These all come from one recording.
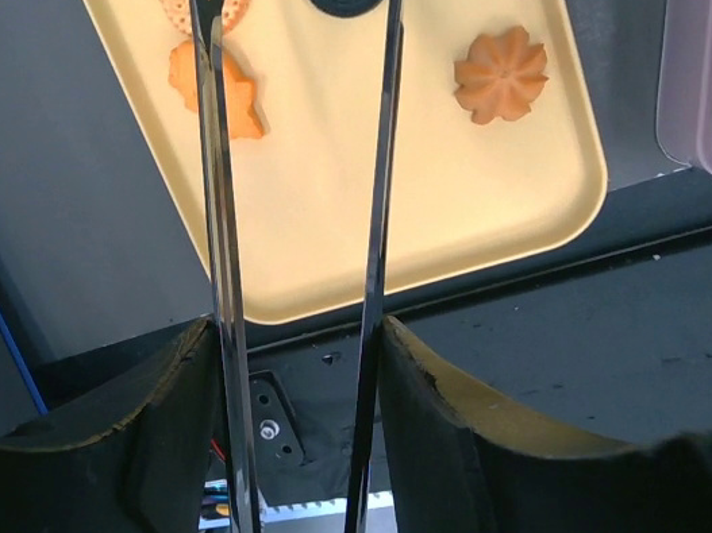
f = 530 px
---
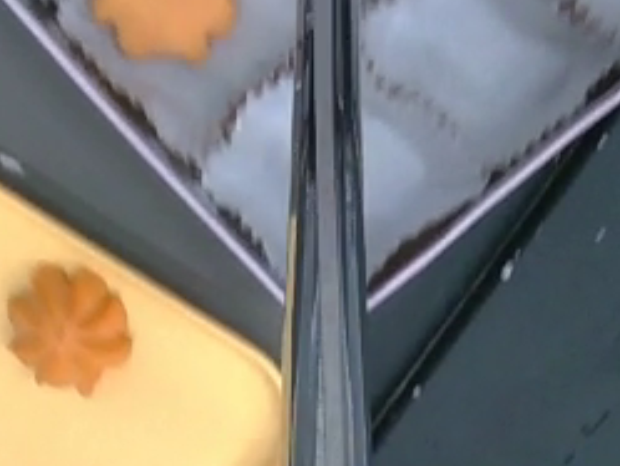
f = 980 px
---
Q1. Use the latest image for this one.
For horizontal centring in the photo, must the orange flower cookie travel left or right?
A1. right

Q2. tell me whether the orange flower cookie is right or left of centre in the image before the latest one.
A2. right

